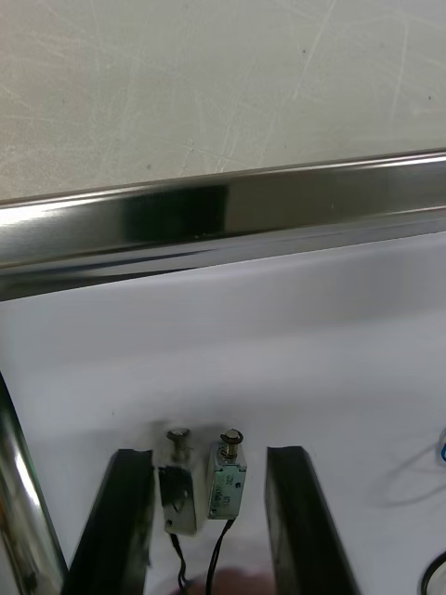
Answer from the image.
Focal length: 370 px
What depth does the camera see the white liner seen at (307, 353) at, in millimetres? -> about 113 mm
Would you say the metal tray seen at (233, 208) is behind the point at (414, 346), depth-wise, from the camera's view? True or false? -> false
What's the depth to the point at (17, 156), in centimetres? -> about 9.0 cm
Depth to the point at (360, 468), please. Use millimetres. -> about 127 mm
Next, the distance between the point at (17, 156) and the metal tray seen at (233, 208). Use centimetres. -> about 5.9 cm
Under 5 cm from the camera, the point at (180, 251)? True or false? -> false
